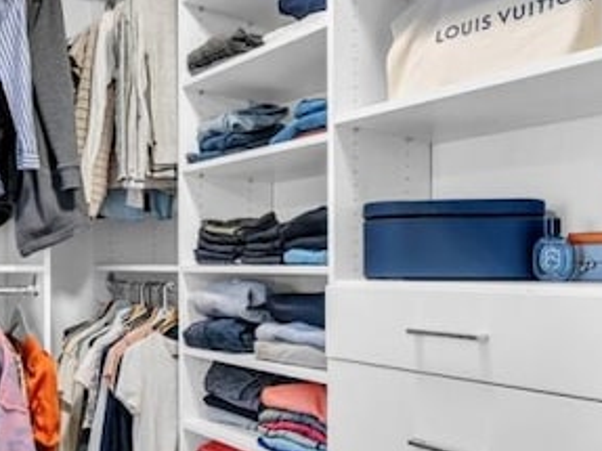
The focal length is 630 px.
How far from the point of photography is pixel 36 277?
2034 mm

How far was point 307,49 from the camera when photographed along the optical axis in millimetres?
1637

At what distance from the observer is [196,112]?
198 cm

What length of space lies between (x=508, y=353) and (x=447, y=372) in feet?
0.42

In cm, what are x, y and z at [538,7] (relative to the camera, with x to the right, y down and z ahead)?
(43, -40, 124)

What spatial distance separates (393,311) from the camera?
1.26 m

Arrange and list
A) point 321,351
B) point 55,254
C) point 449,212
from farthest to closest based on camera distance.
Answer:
1. point 55,254
2. point 321,351
3. point 449,212

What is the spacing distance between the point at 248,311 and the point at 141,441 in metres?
0.55

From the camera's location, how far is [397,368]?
125 cm

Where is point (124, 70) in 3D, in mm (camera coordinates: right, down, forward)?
(-559, -484, 2011)

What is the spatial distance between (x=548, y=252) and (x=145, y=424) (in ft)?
4.12

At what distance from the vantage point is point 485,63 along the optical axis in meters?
1.30

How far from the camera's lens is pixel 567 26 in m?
1.19

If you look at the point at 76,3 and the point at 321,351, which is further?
the point at 76,3

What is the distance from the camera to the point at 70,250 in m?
2.44

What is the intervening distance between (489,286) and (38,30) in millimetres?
1508

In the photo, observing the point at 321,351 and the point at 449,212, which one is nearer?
the point at 449,212

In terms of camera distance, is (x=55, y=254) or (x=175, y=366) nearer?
(x=175, y=366)

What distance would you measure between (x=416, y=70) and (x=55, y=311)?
1.70 metres

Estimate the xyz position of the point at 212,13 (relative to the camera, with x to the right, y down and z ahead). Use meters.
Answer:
(-0.28, -0.66, 2.05)

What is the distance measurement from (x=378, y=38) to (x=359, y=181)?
351 millimetres

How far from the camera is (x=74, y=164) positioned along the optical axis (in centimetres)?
186

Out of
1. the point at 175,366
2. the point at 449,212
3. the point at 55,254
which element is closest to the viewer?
the point at 449,212
